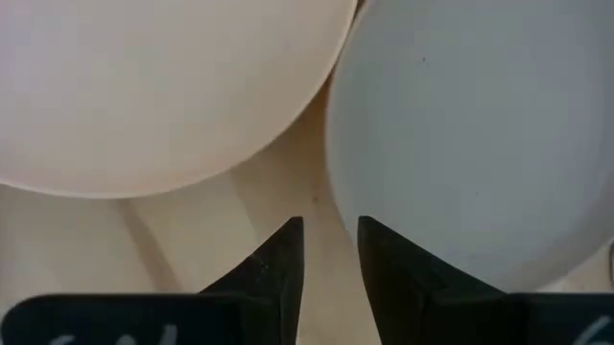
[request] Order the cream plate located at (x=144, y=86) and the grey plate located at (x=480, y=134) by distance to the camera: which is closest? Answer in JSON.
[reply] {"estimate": "cream plate"}
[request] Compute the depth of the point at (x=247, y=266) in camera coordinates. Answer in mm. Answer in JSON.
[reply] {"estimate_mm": 69}
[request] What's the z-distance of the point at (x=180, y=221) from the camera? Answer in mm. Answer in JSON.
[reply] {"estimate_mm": 143}
